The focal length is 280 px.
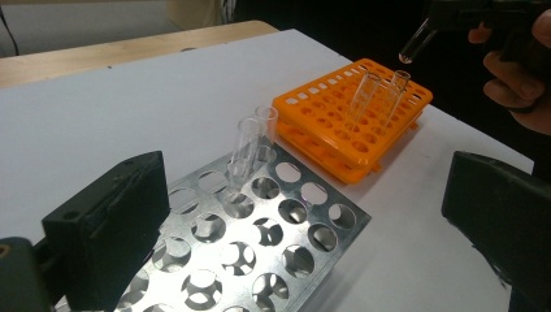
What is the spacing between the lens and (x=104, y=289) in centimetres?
6.1

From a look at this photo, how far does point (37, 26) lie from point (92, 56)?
164.6cm

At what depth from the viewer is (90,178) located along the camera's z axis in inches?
9.54

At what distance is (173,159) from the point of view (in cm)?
27.8

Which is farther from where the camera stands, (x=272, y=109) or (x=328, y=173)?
(x=328, y=173)

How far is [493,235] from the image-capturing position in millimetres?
74

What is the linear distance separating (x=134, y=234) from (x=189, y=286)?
73 millimetres

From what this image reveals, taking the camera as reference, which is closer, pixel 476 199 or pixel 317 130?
pixel 476 199

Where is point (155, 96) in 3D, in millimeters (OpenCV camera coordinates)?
(-145, -71, 342)

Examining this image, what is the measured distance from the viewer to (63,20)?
1.67 meters

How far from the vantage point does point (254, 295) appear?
0.13 m

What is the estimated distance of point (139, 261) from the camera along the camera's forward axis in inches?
2.89

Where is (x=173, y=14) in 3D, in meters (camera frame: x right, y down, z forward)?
(-0.707, -0.987, 1.967)

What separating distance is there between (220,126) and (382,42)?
3.215 ft

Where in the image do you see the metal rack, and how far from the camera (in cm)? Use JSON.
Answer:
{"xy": [260, 239], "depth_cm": 15.7}

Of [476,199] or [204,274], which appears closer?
[476,199]

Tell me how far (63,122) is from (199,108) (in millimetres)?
139

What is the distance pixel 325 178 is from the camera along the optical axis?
1.012 feet
